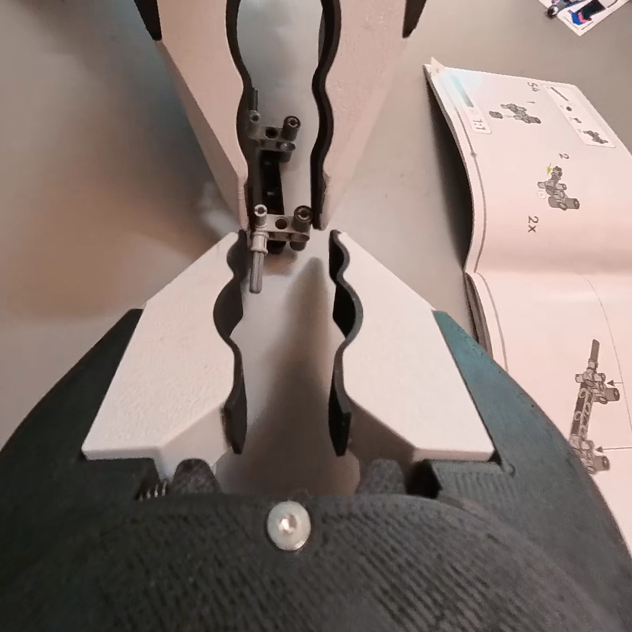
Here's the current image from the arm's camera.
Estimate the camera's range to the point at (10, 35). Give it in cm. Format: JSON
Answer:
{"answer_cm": 14.8}
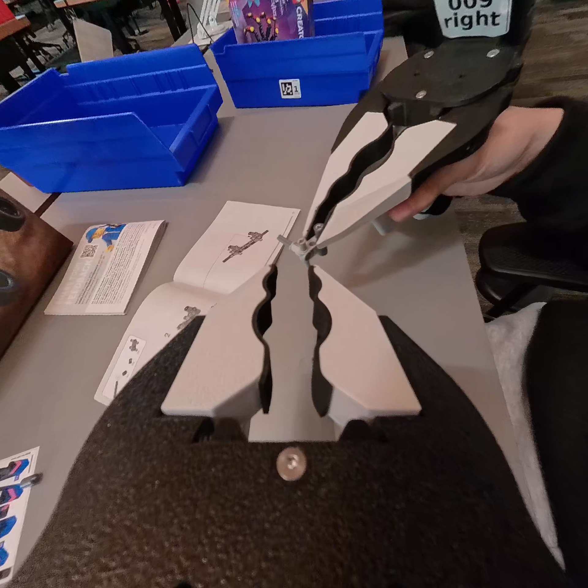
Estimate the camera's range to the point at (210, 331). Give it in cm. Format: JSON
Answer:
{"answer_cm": 8.8}
